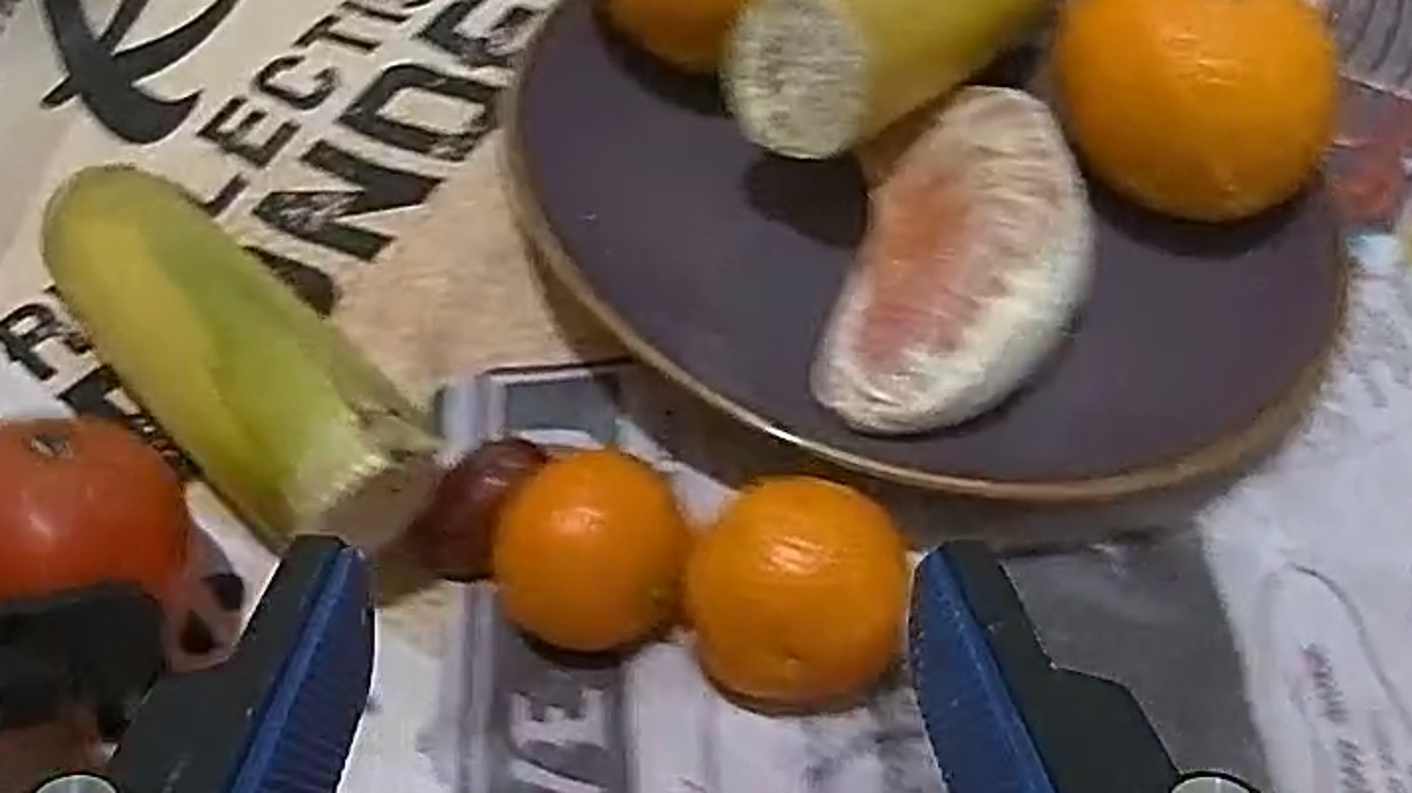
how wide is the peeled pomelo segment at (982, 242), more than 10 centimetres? No
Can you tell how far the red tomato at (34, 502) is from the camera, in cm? 17 centimetres
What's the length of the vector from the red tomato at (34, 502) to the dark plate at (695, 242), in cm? 14 centimetres
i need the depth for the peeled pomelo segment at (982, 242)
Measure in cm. 23 centimetres
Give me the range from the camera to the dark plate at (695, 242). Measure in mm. 257 millimetres
